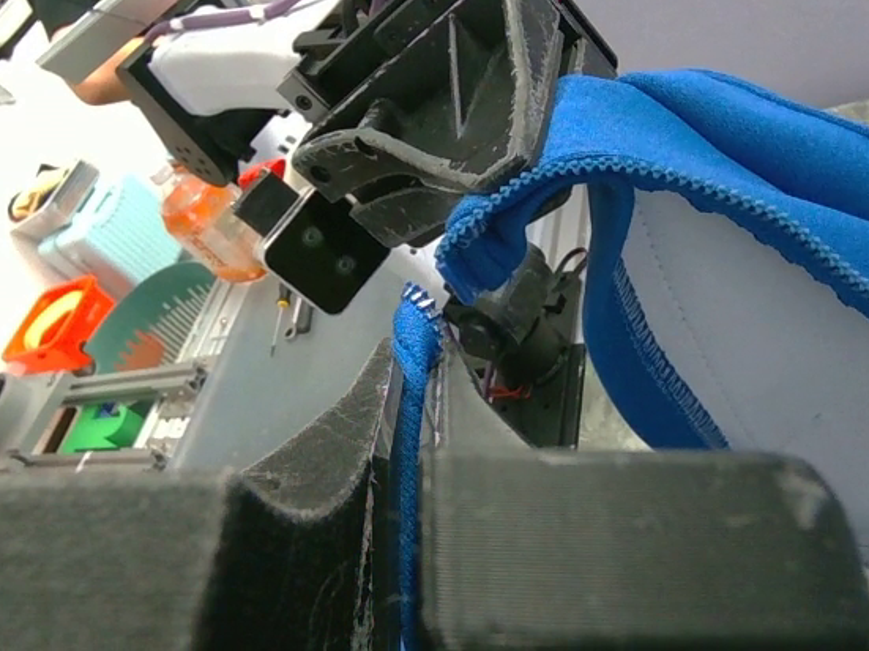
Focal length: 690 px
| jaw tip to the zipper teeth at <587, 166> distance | 0.052 metres |
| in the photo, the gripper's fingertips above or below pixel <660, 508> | above |
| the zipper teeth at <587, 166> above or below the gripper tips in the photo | above |
